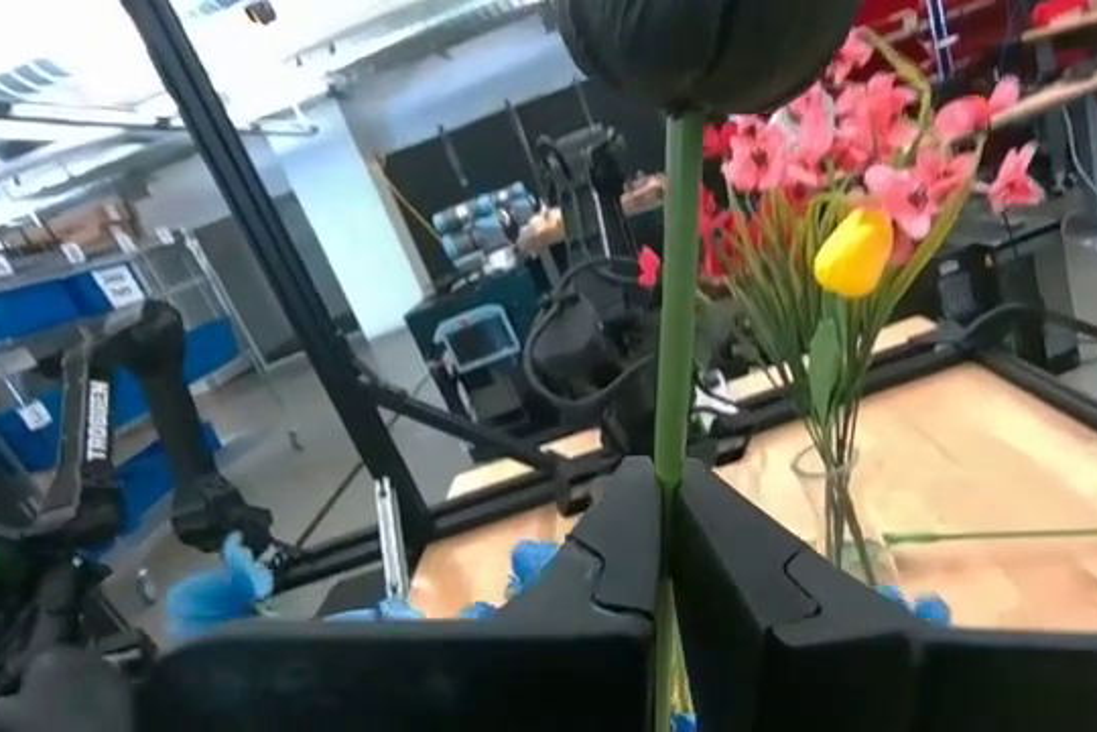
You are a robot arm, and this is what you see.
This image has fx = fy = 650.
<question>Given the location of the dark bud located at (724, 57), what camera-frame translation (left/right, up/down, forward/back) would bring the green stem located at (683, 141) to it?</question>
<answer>0.4 centimeters to the right; 0.7 centimeters up; 0.8 centimeters back.</answer>
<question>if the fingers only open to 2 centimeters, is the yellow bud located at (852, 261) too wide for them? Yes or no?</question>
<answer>Yes.</answer>
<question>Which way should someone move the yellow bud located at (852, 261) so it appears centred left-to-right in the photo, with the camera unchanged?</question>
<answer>Left.</answer>
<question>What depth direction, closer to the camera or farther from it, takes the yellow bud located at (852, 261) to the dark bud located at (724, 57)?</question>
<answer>Closer.</answer>
